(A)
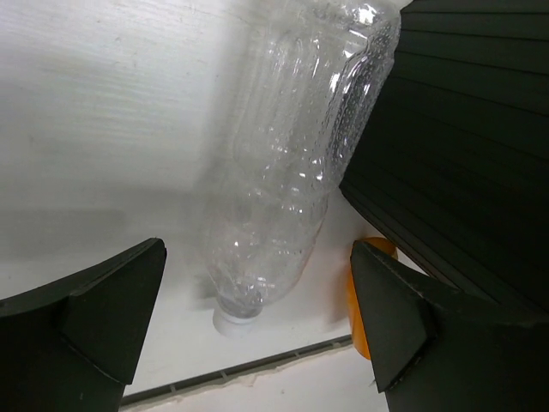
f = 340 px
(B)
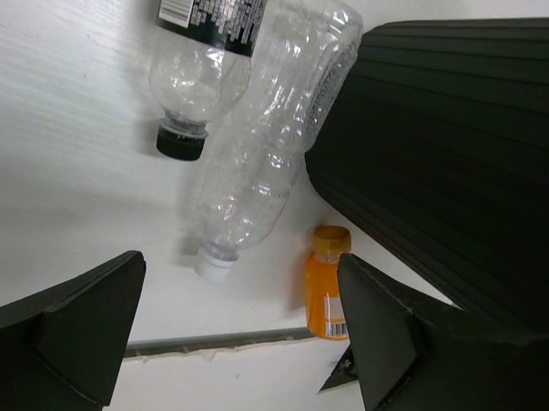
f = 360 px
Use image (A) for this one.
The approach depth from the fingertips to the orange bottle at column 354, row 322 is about 42 mm.
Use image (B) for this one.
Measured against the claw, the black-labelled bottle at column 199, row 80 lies left.
